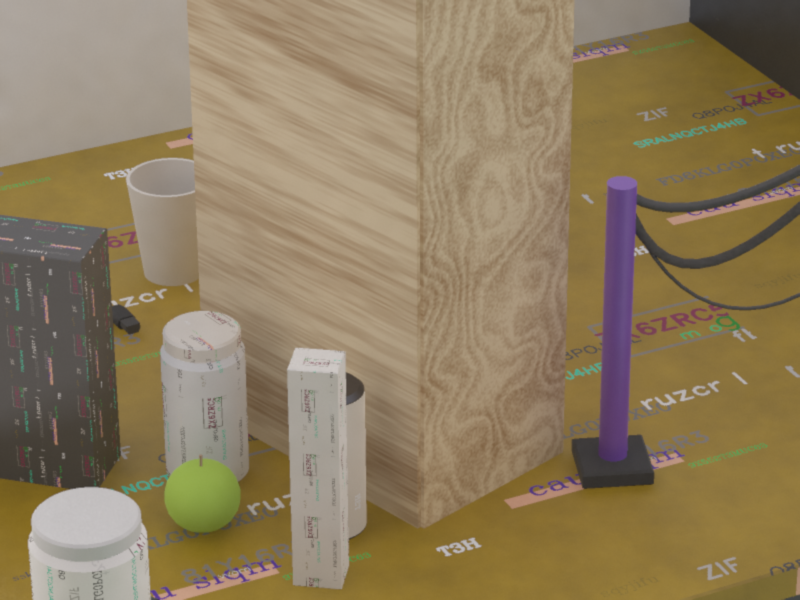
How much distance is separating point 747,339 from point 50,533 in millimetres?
787

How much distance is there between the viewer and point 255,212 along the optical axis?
2.41 metres

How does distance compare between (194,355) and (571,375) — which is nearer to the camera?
(194,355)

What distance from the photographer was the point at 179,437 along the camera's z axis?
2422 millimetres

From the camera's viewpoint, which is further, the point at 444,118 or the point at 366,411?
the point at 366,411

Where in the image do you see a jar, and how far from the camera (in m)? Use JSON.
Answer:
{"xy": [204, 391], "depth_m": 2.393}

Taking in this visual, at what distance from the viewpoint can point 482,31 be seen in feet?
7.32

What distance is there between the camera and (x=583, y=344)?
8.710ft

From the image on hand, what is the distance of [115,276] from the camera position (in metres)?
2.77

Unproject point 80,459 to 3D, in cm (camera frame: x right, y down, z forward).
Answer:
(-26.1, 13.0, 243.4)

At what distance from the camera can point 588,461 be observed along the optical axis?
2457 millimetres

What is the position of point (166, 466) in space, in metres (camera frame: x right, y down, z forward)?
(-0.193, 0.138, 2.461)

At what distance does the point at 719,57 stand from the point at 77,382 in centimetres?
104.6

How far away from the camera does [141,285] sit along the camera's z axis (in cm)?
275.4

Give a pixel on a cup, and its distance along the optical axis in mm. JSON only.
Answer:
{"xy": [165, 219], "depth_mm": 2709}

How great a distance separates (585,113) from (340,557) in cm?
88.9

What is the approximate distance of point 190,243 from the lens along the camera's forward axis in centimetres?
273.2

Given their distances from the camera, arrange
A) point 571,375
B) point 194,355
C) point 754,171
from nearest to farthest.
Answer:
point 194,355
point 571,375
point 754,171

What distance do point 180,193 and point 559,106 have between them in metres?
0.55
